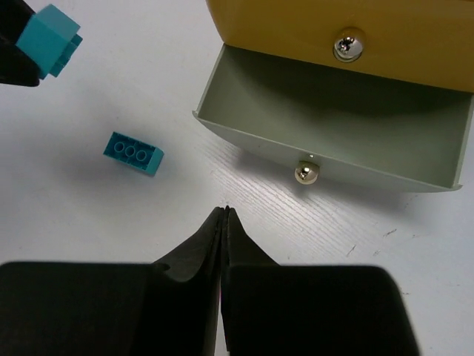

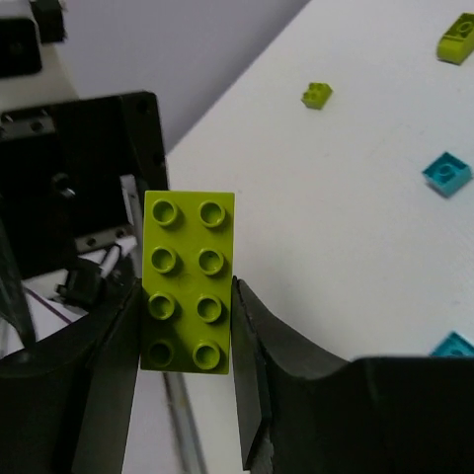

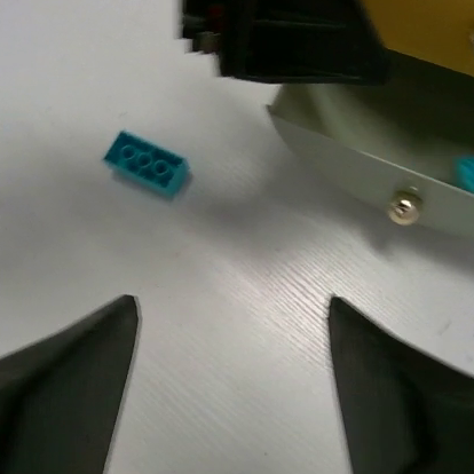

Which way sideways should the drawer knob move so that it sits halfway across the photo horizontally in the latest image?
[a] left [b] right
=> a
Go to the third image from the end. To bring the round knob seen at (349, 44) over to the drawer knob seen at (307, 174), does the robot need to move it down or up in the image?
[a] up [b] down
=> b
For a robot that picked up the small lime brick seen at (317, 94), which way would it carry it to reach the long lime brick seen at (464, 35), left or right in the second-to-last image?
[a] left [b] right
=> b
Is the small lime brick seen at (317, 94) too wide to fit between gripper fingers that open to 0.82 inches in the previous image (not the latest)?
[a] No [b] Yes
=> b
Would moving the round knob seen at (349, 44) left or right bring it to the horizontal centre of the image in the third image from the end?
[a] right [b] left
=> b
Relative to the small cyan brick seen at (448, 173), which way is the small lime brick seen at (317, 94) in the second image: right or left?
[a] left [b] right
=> a
